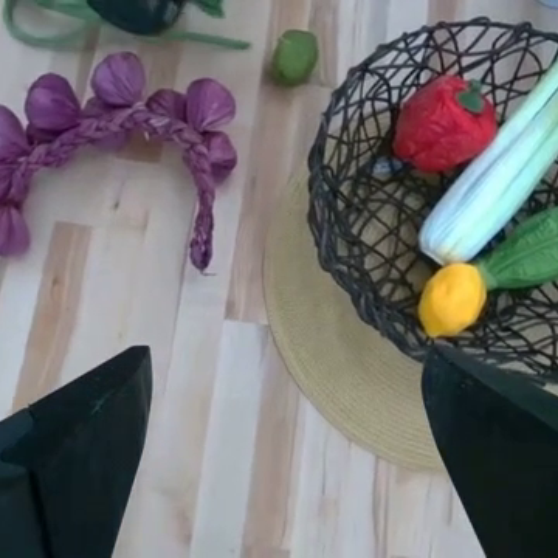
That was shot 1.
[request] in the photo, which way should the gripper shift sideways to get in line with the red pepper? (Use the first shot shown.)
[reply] Right.
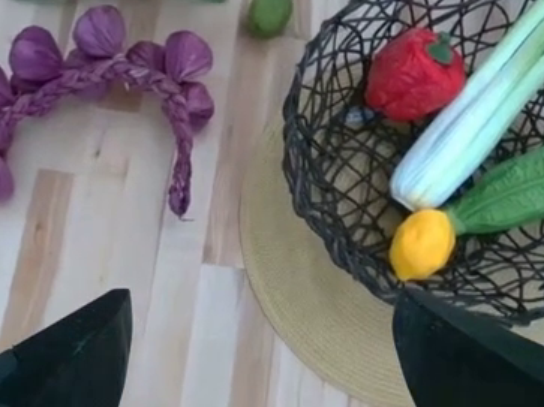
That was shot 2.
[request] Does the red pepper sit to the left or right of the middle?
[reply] Right.
